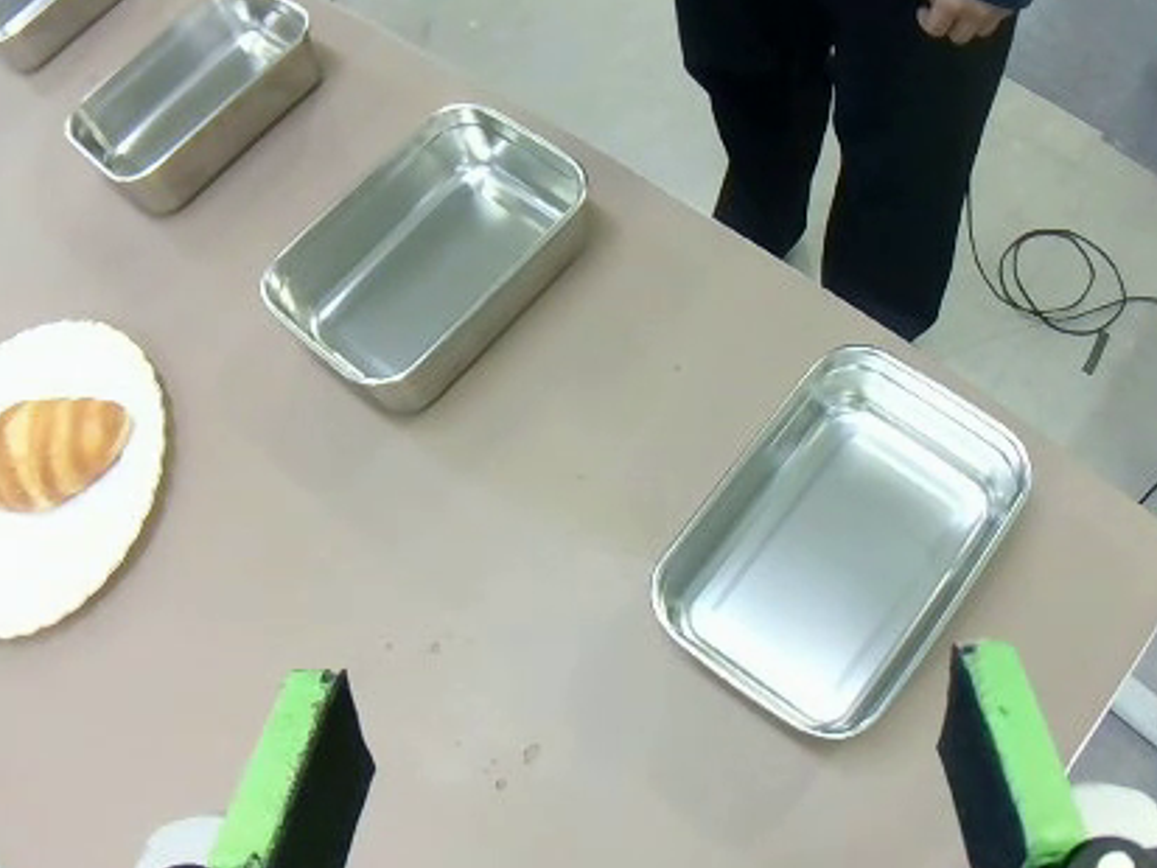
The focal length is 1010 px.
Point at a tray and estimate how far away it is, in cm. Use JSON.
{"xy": [847, 536], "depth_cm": 53.0}
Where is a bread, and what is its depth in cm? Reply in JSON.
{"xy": [40, 452], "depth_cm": 56.3}
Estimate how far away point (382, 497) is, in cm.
56.6
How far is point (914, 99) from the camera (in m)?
0.984
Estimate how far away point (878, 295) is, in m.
1.342
